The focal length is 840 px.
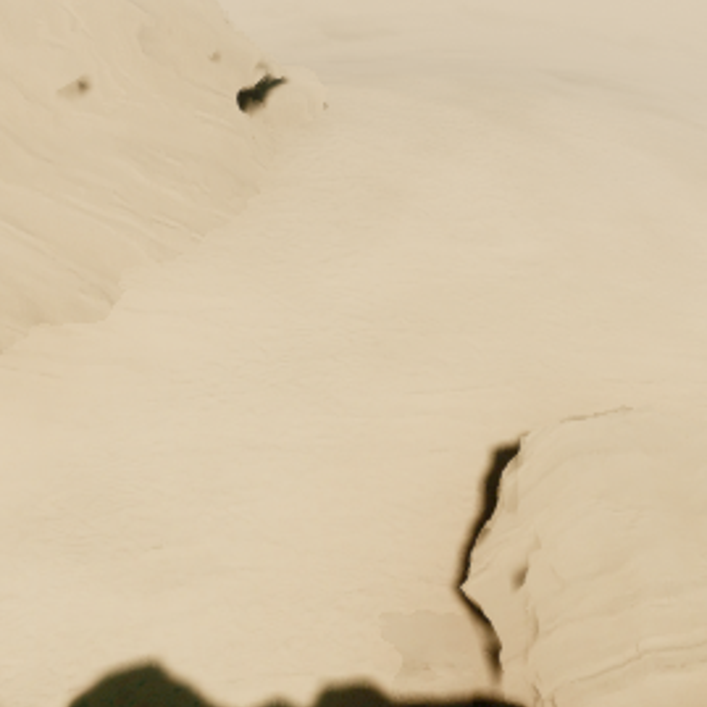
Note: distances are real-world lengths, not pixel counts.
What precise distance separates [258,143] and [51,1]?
937 cm

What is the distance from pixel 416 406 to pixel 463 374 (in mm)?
2466

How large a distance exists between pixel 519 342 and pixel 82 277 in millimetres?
15160

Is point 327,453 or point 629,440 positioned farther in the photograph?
point 327,453

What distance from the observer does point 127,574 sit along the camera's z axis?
859 inches

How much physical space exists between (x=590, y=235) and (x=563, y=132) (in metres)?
10.1

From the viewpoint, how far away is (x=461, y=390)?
94.0 feet

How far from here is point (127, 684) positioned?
19.9 meters

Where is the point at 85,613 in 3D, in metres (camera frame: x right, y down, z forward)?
(-7.14, 6.92, 20.96)

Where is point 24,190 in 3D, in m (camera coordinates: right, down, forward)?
(-10.81, -5.11, 28.06)

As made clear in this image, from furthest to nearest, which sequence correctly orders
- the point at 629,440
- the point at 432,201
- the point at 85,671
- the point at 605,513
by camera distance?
the point at 432,201 → the point at 629,440 → the point at 605,513 → the point at 85,671

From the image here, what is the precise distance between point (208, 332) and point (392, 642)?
12.2m

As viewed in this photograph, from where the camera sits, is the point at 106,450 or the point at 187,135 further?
the point at 187,135

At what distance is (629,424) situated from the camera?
921 inches

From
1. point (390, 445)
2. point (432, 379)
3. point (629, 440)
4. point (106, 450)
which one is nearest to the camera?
point (629, 440)

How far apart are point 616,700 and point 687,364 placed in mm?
16748

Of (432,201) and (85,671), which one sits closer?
(85,671)

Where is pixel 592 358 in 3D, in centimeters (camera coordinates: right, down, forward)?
(839, 47, 3130)

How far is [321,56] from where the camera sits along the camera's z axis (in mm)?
73254

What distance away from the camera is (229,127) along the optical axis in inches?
1359

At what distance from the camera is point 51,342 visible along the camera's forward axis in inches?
1035

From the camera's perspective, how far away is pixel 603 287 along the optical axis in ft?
113

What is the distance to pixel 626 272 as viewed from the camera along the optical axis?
35.8m
